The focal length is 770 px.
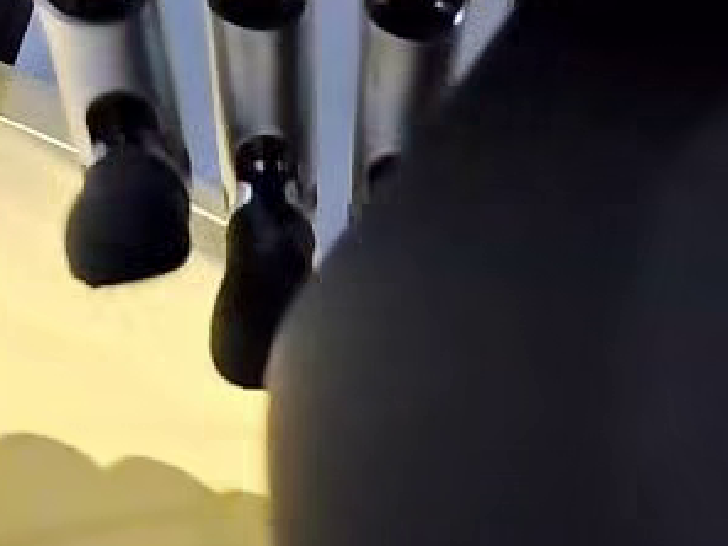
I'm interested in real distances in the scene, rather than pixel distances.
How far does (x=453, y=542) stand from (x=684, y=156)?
3.5 centimetres

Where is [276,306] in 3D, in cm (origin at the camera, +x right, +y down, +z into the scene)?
(-1.2, 0.5, 10.8)

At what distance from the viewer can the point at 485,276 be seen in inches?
2.53

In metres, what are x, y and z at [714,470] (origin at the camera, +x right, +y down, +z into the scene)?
(0.024, 0.014, 0.053)

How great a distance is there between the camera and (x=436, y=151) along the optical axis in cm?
7.1

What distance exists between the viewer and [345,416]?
2.81 inches

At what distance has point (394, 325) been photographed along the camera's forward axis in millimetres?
69

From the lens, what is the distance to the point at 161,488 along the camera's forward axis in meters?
0.150

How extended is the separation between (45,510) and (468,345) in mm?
96

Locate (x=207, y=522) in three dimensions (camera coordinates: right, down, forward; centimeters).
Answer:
(-3.0, 4.9, 14.6)

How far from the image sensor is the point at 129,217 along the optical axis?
98 millimetres

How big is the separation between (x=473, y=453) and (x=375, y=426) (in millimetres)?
10

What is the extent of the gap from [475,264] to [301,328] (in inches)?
0.90

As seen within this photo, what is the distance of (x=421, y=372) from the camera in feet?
0.219

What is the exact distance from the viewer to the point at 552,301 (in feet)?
0.199

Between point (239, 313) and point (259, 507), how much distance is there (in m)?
0.070

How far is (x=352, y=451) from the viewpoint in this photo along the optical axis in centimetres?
7.0

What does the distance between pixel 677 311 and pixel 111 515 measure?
112 millimetres
